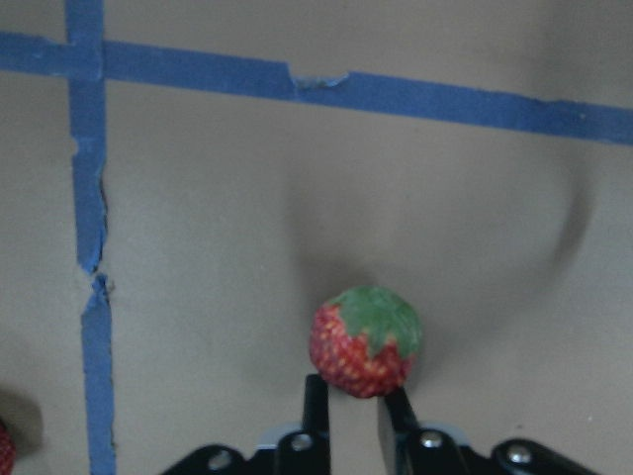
Can you estimate how wide the strawberry at [366, 333] actually is, in mm? Roughly is fine. Use a full sentence.
Edge to edge, the strawberry at [366, 333] spans 32 mm.
What distance is the strawberry at [366, 333] from the camera at, in mm? Roughly is fine. Use a full sentence.
In camera coordinates, the strawberry at [366, 333] has a depth of 130 mm.
